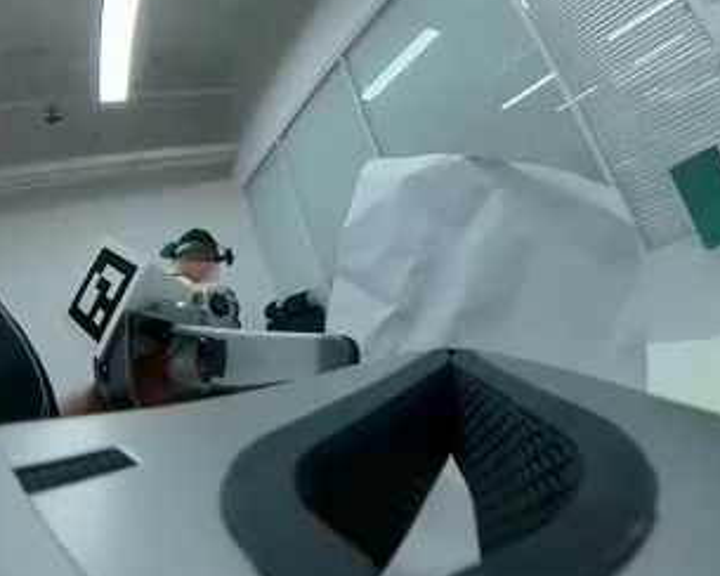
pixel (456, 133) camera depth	145cm
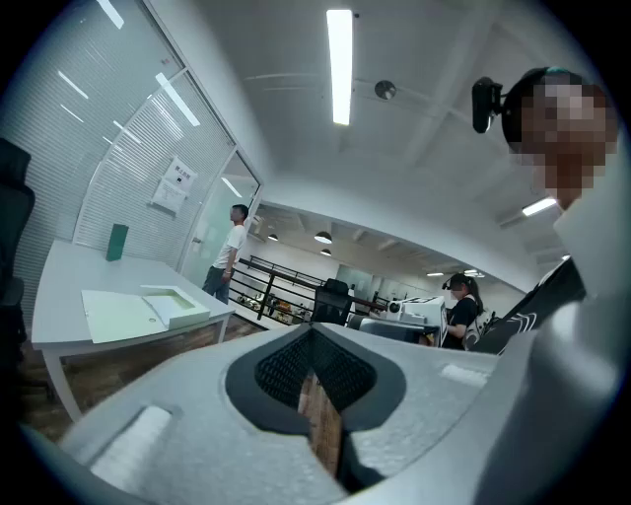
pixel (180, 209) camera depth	118cm
